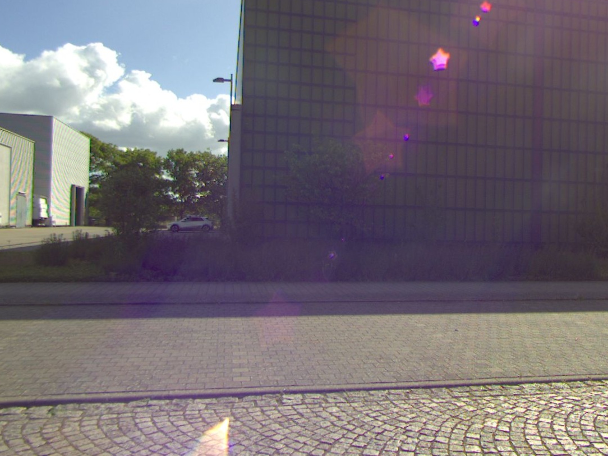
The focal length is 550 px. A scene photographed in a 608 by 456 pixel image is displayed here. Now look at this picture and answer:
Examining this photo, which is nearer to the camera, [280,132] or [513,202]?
[280,132]

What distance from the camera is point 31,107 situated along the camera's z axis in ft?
213

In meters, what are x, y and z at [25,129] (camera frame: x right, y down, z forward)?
(-30.99, -10.66, 64.81)

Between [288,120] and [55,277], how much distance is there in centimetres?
1061

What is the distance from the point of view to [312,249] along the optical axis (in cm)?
1346

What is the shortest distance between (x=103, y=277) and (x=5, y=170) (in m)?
49.1

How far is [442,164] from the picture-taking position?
66.7 ft

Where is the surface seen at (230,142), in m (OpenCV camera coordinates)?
(-2.69, -3.03, 20.72)

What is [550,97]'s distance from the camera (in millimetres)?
20950

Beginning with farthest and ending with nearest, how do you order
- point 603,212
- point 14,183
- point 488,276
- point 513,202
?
point 14,183
point 513,202
point 603,212
point 488,276

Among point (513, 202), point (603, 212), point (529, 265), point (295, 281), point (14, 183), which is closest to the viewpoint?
point (295, 281)

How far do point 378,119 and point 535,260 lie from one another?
336 inches

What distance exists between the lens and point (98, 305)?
7.95 meters

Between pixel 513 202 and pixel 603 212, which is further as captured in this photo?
pixel 513 202

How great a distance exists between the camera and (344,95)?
19720mm

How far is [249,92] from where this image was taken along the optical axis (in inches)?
758

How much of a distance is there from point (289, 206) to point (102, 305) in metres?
11.9

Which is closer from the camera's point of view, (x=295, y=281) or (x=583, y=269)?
(x=295, y=281)

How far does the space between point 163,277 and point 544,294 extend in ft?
23.8

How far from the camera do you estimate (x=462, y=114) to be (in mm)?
20413

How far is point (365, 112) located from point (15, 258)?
39.3 ft

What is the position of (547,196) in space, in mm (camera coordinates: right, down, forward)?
(9638, -1187, 21016)

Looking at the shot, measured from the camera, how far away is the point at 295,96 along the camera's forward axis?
64.0 ft
